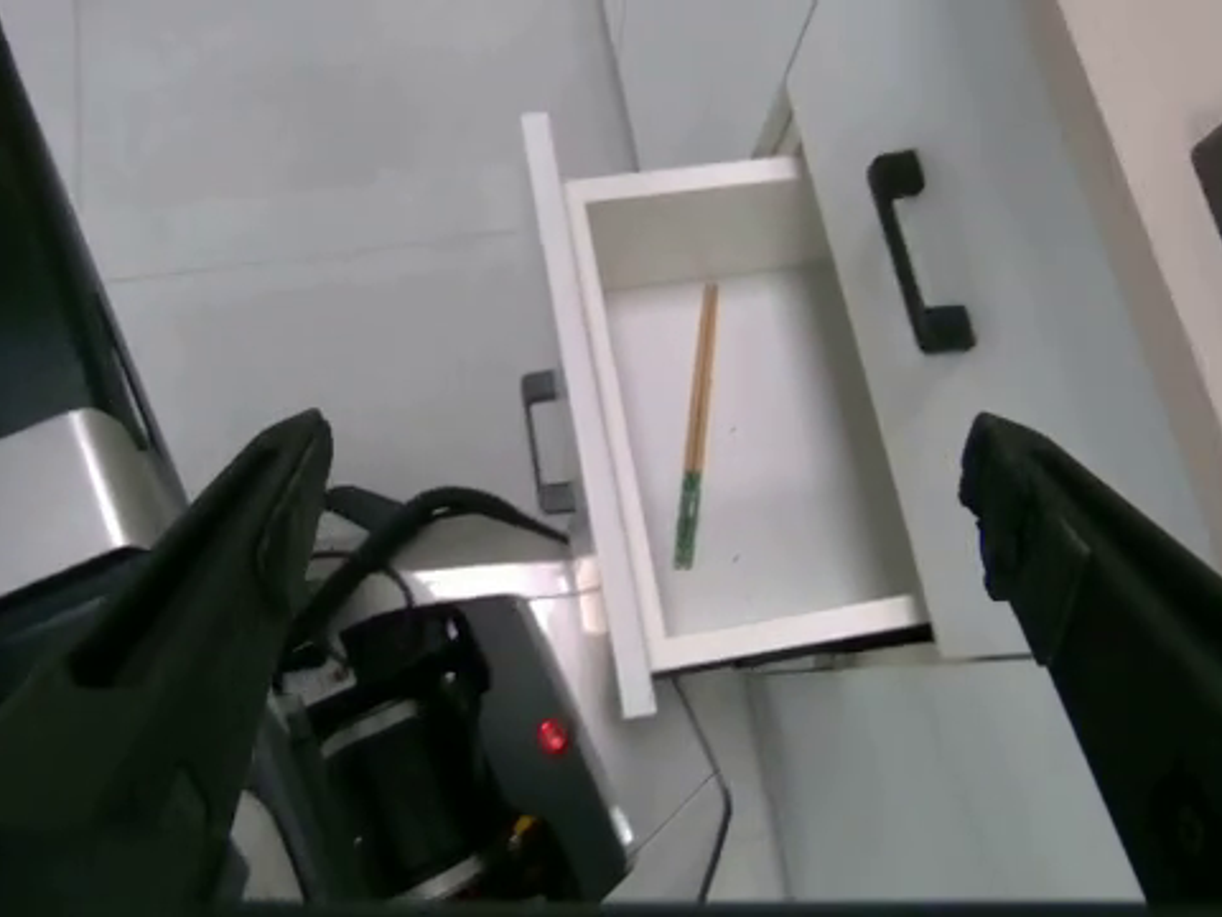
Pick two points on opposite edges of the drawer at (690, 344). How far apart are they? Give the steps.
Physical span ≈ 31.7 cm
Edges: (649, 175), (766, 652)
Apparent span = √((766 − 649)² + (652 − 175)²) = 491 px
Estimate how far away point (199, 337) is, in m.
1.045
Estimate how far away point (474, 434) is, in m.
1.003
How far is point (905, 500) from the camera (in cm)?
45.0
